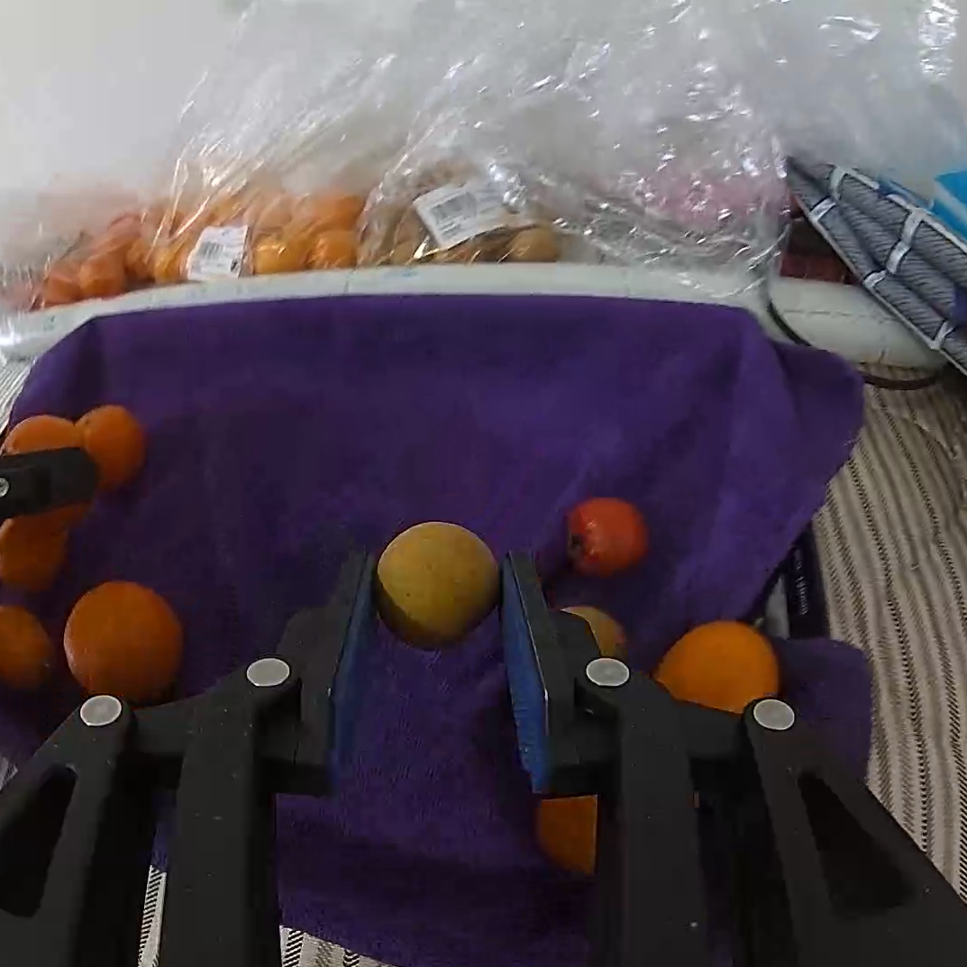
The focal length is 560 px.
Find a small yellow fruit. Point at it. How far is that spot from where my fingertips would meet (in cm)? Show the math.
Where the fingertips would meet: pixel (440, 579), depth ≈ 12.9 cm
Small yellow fruit: pixel (438, 579), depth ≈ 10.6 cm
Ahead = object depth − fingertip depth = 10.6 − 12.9 = -2.3 cm
Right of the fingertips ≈ -0.1 cm
Down from the fingertips ≈ -0.7 cm
Distance = √(ahead² + right² + down²) = √((-2.3)² + (-0.1)² + (-0.7)²) = 2.4 cm
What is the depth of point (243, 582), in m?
0.171
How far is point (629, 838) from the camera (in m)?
0.047
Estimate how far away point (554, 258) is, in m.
0.251
